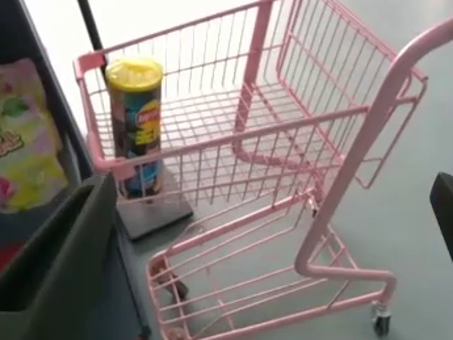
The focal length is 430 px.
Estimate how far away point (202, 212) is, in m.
1.473
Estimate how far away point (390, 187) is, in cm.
149.7
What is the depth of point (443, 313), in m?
1.208
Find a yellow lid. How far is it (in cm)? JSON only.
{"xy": [133, 71], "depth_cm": 52.9}
